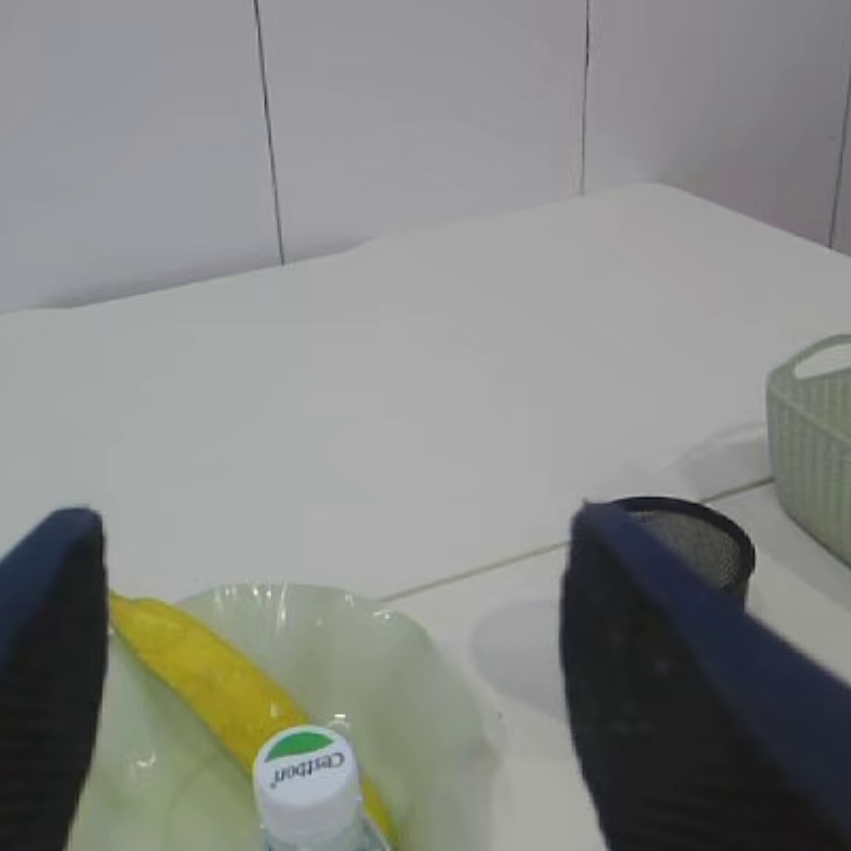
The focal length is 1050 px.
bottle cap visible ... True
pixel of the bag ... Not in the image
